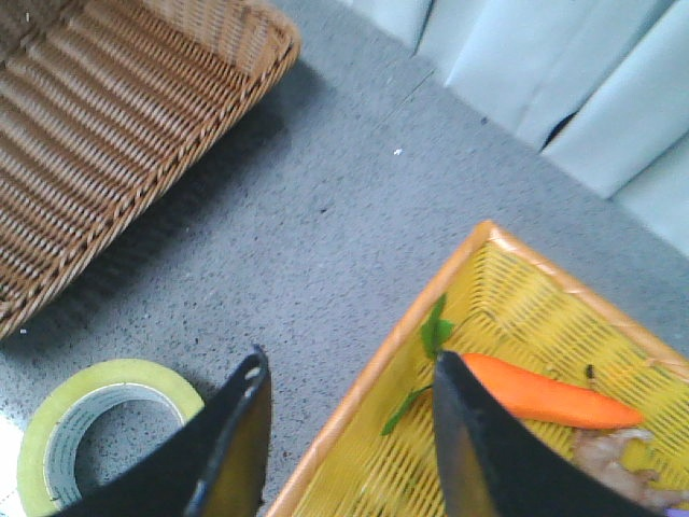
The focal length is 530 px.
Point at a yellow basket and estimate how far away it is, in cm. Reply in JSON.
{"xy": [518, 309], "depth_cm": 40.6}
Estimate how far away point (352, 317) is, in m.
0.416
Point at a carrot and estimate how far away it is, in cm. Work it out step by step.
Position in the image: (532, 395)
Edge pixels: (541, 420), (555, 381)
Span in pixels = sqrt((555 - 541)^2 + (420 - 381)^2) = 41 px
Actual span ≈ 2.8 cm
Distance from the camera = focal length * actual span / span in pixels = 530 * 2.8 / 41 = 36.2 cm
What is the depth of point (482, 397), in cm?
9.0
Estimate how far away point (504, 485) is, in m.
0.067
